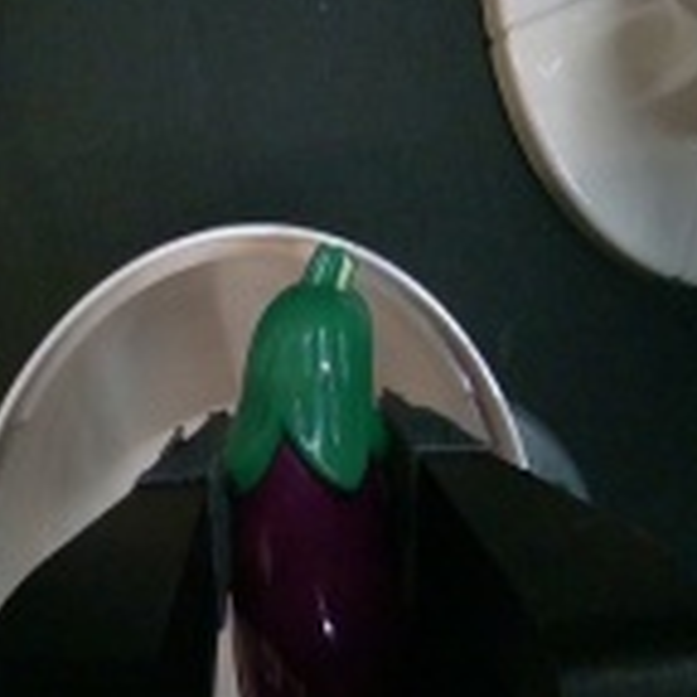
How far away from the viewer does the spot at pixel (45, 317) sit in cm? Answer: 23.5 cm
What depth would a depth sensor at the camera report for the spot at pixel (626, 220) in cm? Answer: 26.2 cm
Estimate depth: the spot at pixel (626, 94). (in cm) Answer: 25.8 cm
